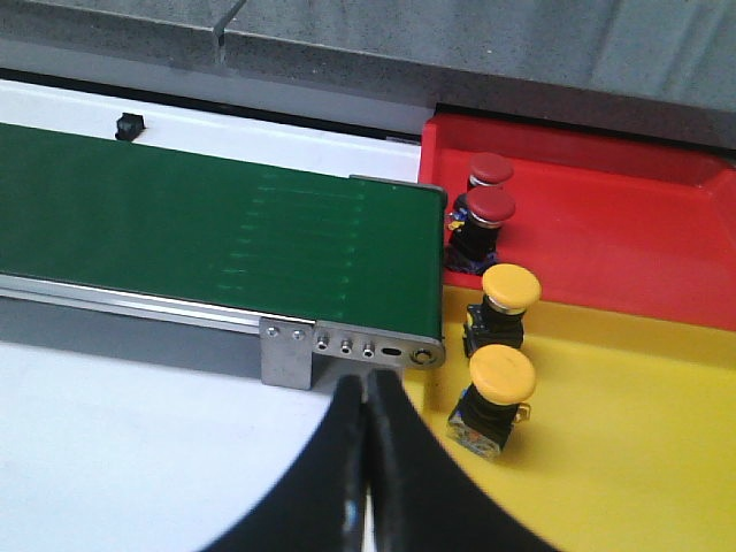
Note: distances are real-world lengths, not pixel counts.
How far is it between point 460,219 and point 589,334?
5.48 inches

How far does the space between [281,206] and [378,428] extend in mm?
336

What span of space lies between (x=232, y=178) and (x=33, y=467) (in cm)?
22.7

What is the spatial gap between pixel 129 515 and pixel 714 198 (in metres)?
0.592

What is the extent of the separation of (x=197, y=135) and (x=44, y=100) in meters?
0.173

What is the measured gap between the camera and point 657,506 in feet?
1.139

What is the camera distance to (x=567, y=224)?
0.537 metres

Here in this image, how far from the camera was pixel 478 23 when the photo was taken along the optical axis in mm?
633

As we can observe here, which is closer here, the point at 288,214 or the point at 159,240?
the point at 159,240

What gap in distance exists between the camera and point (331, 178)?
1.450ft

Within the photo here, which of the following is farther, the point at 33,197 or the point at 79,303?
the point at 33,197

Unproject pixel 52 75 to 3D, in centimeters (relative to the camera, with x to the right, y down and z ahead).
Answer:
(-34.3, -20.6, 62.8)

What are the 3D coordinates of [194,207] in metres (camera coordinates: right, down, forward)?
(-0.120, -0.039, 0.402)

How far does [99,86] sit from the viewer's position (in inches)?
24.79

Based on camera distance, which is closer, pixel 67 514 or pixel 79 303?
pixel 67 514

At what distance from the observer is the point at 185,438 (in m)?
0.354

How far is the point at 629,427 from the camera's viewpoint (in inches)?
15.16

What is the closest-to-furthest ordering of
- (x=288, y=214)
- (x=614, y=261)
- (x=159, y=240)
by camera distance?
(x=159, y=240)
(x=288, y=214)
(x=614, y=261)

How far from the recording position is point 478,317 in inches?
15.35

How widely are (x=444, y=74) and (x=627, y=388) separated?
327 mm

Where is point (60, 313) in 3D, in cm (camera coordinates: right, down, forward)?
(-22.1, 3.7, 41.5)

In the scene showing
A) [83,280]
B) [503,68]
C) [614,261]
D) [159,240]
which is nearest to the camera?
[83,280]

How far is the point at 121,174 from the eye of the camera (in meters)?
0.420
